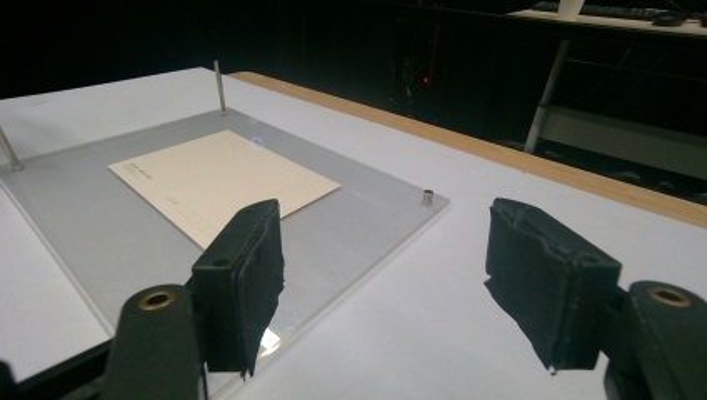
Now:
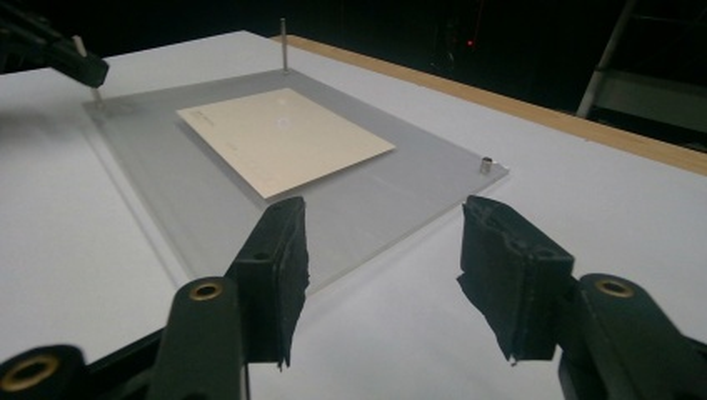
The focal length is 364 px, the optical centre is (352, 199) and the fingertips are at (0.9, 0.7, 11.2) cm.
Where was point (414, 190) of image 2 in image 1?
[359, 227]
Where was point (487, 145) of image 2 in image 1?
[431, 179]
